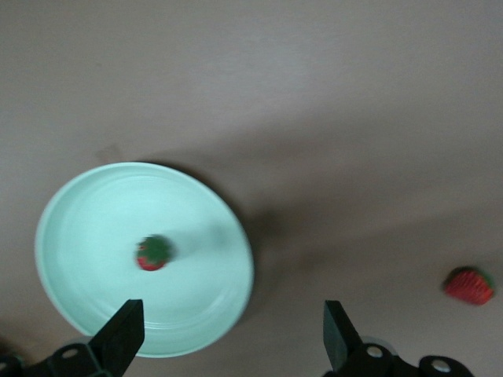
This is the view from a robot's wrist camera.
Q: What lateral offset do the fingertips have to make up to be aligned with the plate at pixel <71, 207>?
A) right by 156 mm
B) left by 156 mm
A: B) left by 156 mm
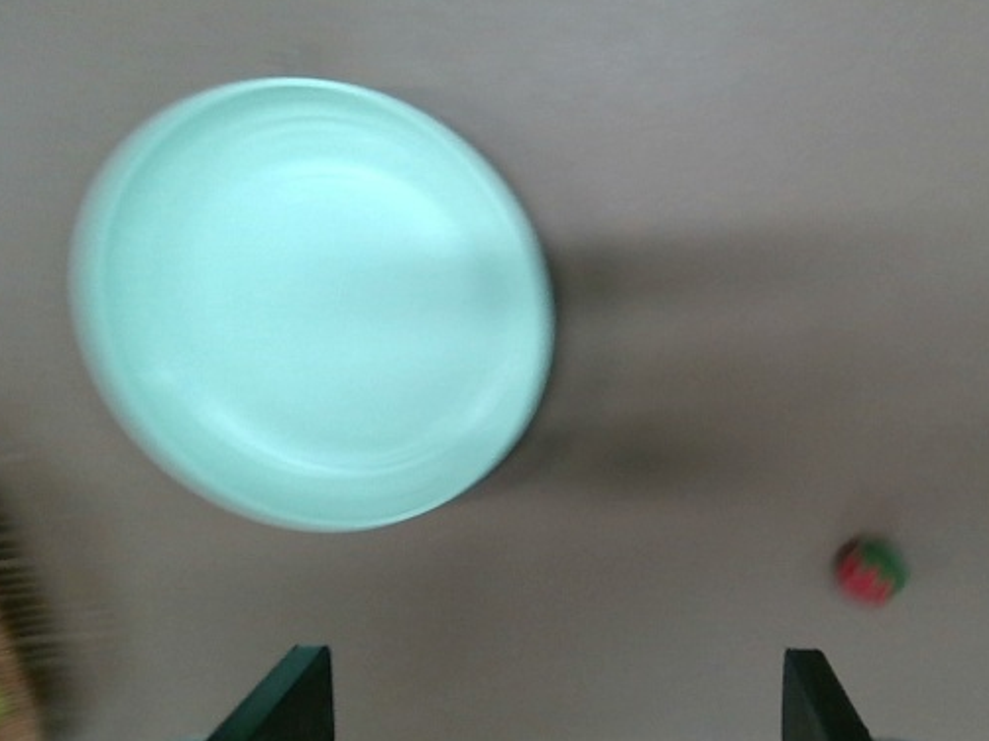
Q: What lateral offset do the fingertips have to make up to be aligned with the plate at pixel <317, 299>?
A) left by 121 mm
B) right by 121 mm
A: A) left by 121 mm
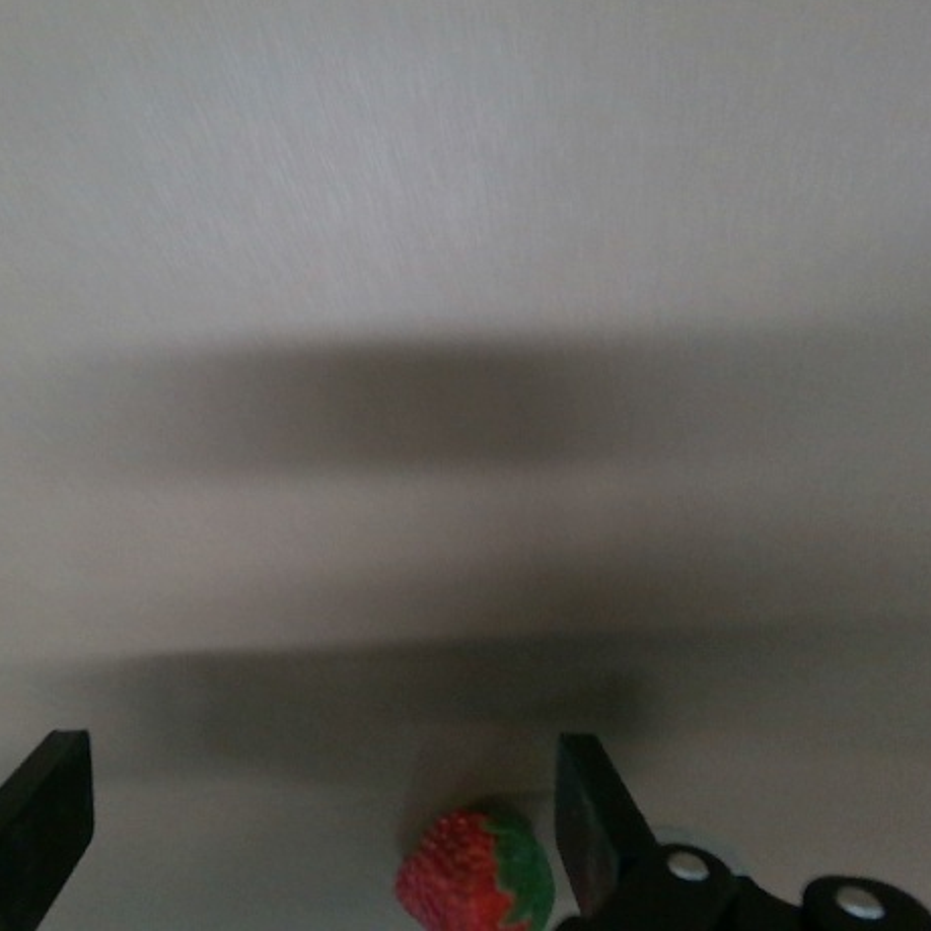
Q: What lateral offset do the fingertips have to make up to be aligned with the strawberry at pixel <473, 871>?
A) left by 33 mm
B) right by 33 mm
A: B) right by 33 mm
